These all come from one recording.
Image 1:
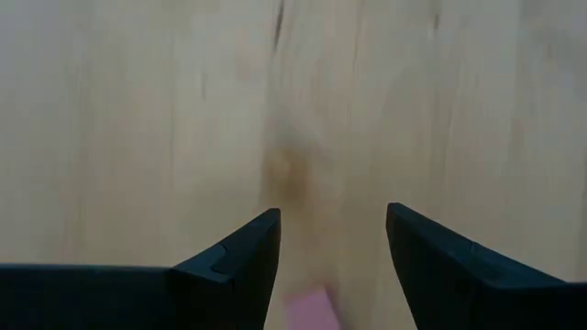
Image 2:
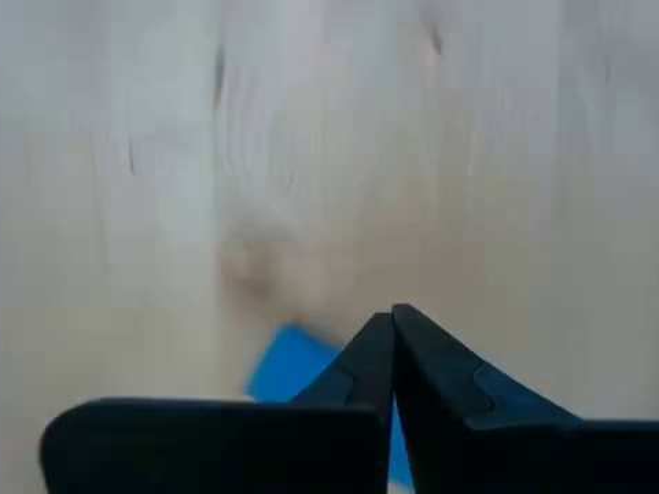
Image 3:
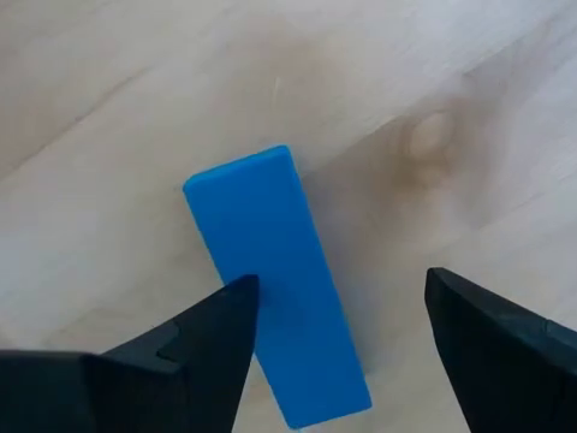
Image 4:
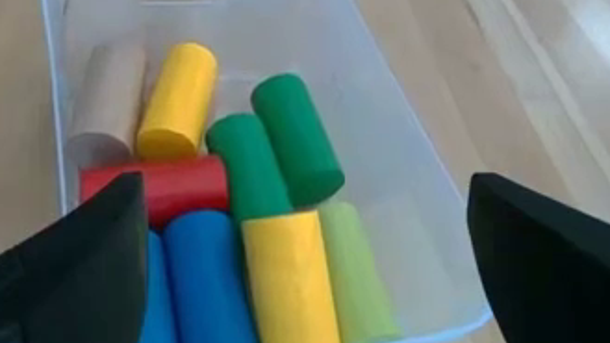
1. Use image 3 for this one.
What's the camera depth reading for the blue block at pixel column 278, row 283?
Approximately 4.3 in
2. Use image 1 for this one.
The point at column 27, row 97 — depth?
Approximately 6.1 in
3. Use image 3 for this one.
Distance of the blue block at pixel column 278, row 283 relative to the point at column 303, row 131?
Approximately 1.7 in
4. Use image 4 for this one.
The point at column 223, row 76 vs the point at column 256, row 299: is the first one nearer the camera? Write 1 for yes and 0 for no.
0
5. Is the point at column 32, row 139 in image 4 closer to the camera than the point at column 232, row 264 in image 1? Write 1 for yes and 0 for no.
0
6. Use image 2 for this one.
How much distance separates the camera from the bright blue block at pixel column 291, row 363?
Approximately 7.4 in
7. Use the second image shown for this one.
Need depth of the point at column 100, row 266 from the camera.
Approximately 7.4 in
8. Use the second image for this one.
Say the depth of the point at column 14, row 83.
Approximately 7.2 in
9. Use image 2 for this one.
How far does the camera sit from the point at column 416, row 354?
Approximately 3.0 in
